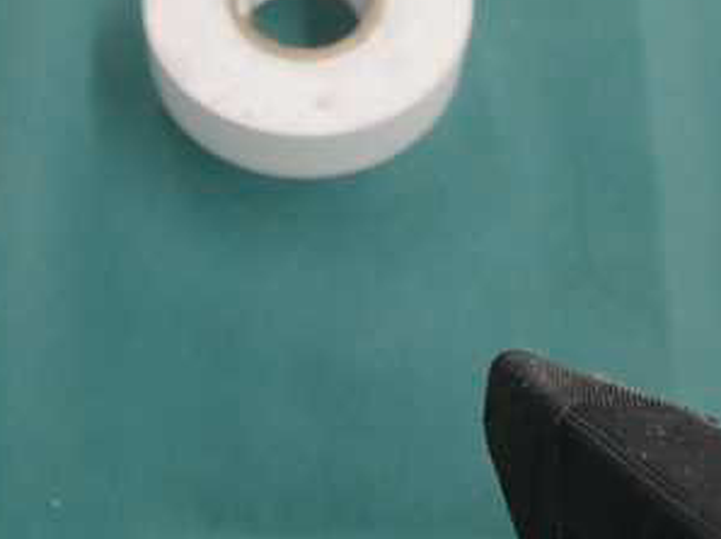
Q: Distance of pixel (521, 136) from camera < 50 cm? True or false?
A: true
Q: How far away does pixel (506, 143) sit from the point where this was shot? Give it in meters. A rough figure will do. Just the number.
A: 0.37
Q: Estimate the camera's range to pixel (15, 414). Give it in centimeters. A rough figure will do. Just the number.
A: 33
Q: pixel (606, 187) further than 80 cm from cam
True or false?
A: false
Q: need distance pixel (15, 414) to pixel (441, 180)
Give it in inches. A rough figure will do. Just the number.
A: 4
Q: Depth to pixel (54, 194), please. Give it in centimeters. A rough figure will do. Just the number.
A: 35
